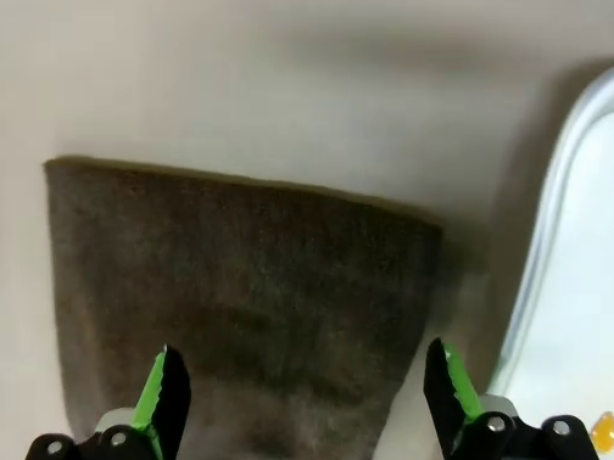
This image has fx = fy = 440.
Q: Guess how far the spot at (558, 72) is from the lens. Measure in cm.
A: Its depth is about 13.4 cm.
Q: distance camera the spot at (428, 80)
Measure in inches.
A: About 5.7 in from the camera.
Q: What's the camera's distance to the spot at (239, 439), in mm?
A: I'd say 182 mm.
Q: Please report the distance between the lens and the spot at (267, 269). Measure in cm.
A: It's roughly 16.1 cm from the lens.
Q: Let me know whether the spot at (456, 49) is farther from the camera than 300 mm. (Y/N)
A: N
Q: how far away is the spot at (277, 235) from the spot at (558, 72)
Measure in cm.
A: Roughly 11.8 cm in a straight line.
